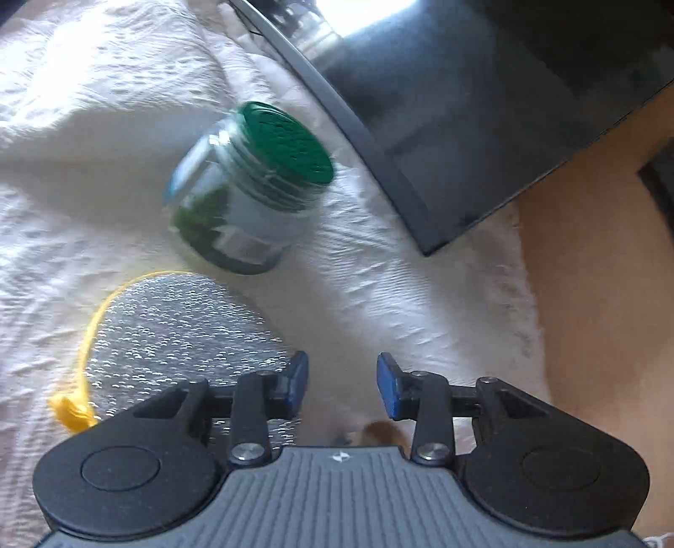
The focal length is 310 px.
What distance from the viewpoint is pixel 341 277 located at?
228 millimetres

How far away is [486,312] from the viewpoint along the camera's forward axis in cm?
23.7

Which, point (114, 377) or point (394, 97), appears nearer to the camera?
point (114, 377)

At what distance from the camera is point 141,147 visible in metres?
0.143

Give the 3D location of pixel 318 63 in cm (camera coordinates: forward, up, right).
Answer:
(22.1, 19.1, -2.1)

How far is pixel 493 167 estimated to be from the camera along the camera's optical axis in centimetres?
15.9

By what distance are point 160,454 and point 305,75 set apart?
28.2 cm

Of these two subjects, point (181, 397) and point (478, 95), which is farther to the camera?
point (478, 95)

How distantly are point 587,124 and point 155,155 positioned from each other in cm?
26.1

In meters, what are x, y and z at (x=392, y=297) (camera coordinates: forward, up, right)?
(0.231, -0.010, 0.038)

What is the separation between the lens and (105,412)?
0.262 ft

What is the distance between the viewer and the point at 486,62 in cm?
15.3

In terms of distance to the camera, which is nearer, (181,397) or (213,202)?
(181,397)

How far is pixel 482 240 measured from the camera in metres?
0.242

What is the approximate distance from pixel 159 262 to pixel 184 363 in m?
0.064

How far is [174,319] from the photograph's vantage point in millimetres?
116

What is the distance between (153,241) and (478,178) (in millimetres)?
186
